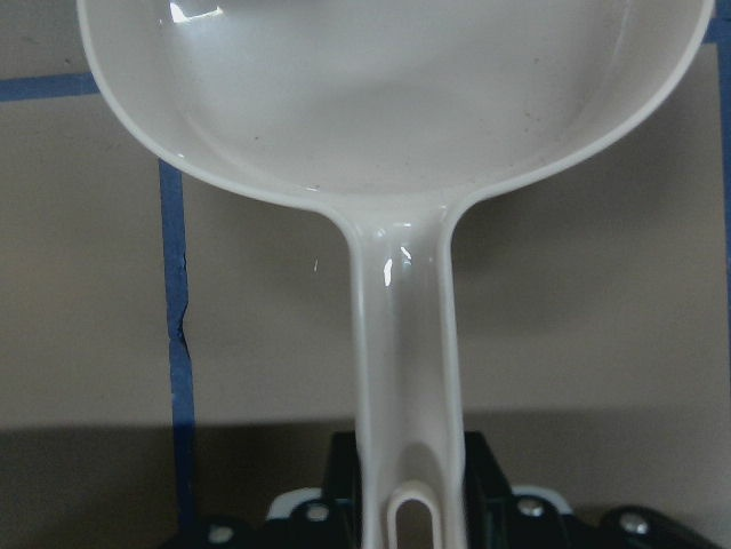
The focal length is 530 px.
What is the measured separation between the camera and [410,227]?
0.158m

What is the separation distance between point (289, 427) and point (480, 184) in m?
0.132

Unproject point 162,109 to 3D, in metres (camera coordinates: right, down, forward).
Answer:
(-0.081, -0.065, 0.208)

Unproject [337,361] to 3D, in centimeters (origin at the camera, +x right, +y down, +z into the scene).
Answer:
(-1.3, 3.8, 23.3)

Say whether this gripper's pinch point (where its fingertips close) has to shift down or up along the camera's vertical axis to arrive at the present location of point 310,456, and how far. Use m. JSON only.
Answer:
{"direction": "down", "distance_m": 0.023}

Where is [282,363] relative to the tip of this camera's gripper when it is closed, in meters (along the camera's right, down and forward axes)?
(-0.050, -0.018, 0.075)

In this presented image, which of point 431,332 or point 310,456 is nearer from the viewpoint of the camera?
point 431,332

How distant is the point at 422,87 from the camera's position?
8.92 inches

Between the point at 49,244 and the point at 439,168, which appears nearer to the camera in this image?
the point at 439,168

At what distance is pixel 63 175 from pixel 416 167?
16.1cm

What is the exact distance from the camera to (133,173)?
0.786ft

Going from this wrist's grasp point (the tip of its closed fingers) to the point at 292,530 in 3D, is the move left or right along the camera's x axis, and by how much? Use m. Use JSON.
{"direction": "left", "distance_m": 0.027}

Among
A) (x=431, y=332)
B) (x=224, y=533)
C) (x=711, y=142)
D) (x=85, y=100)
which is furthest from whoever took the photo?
(x=85, y=100)

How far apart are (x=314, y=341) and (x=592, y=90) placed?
0.154m

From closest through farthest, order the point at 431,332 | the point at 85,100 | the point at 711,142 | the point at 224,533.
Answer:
the point at 224,533
the point at 431,332
the point at 711,142
the point at 85,100

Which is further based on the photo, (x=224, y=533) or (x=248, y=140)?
(x=248, y=140)

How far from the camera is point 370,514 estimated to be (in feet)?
0.456

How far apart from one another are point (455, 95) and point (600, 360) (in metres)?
0.128

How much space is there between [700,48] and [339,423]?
0.722 ft

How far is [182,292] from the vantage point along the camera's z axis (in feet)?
0.783

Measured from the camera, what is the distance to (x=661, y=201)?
8.72 inches

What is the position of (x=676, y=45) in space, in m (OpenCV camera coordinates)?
(0.101, -0.075, 0.173)

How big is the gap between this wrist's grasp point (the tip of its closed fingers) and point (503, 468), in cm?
8.6

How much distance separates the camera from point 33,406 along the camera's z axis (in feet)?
0.805

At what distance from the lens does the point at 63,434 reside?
0.244m

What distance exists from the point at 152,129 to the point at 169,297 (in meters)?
0.082

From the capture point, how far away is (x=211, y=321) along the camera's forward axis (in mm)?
238
